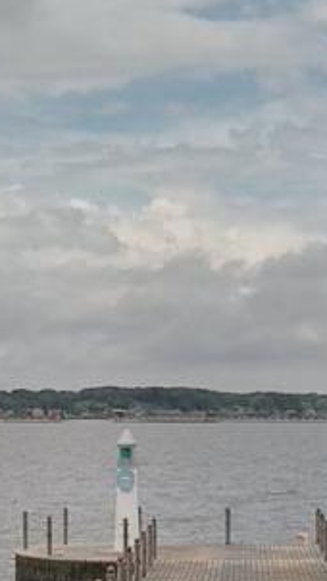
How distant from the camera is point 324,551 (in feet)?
106

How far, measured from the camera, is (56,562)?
101 feet

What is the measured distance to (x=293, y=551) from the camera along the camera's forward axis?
33.4 m

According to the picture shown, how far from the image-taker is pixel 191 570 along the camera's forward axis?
94.9 feet

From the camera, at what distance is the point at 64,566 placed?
100 ft

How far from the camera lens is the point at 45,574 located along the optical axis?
3103 centimetres

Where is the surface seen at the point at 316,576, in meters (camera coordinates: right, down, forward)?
(3.17, 5.94, 28.33)

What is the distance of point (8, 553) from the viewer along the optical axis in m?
47.3

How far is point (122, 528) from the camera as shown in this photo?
30.9m

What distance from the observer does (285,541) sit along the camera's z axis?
51.1 metres
